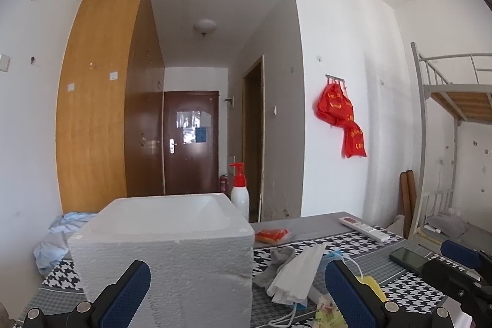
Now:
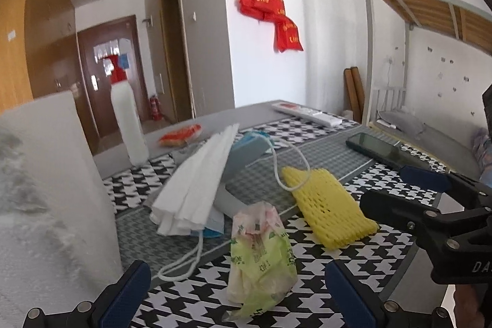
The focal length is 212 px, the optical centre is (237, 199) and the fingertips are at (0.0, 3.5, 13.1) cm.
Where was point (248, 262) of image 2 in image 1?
[324, 321]
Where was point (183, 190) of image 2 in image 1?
[293, 279]
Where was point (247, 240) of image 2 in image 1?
[324, 311]
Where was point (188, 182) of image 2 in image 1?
[295, 274]
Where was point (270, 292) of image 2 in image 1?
out of view
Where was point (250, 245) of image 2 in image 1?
[325, 314]
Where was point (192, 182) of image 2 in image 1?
[298, 275]
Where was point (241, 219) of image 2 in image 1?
[322, 300]
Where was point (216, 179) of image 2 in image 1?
[312, 276]
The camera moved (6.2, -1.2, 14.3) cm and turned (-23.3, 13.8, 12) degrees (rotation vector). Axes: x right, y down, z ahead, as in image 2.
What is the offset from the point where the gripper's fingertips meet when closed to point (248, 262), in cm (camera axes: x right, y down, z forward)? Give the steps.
In image 1: (324, 321)
Lens distortion: too large to triangulate
Estimated depth ≈ 14.2 cm
Right of the camera = (x − centre x) × depth / focal length = (248 − 237) × 14.2 / 212 = 0.7 cm
Down from the camera = (y − centre y) × depth / focal length = (262 − 199) × 14.2 / 212 = 4.2 cm
Offset = (right, down, depth) − fingertips = (0.7, 4.2, 14.2) − (0.0, 3.5, 13.1) = (0.7, 0.7, 1.1) cm
Between the fingers? maybe
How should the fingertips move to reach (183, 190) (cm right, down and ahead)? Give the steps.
In image 1: (293, 279)
Lens distortion: too large to triangulate
Estimated depth ≈ 17.7 cm
Right of the camera = (x − centre x) × depth / focal length = (183 − 237) × 17.7 / 212 = -4.5 cm
Down from the camera = (y − centre y) × depth / focal length = (190 − 199) × 17.7 / 212 = -0.8 cm
Offset = (right, down, depth) − fingertips = (-4.5, -0.8, 17.7) − (0.0, 3.5, 13.1) = (-4.5, -4.3, 4.6) cm
Between the fingers? no
